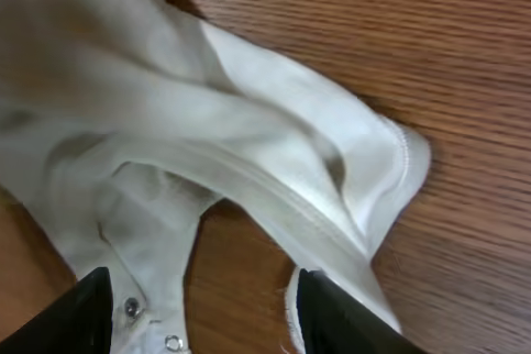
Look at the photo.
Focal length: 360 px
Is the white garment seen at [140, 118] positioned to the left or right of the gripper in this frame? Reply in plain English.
To line up with the white garment seen at [140, 118], the gripper must shift left.
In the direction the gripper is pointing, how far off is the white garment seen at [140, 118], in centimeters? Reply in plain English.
The approach-axis offset between the TCP and the white garment seen at [140, 118] is 7.2 centimeters.
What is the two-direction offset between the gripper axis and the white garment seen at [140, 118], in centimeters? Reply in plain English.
Aligning the claw with the white garment seen at [140, 118] in the gripper's own frame takes 3.1 centimeters left and 2.2 centimeters up.
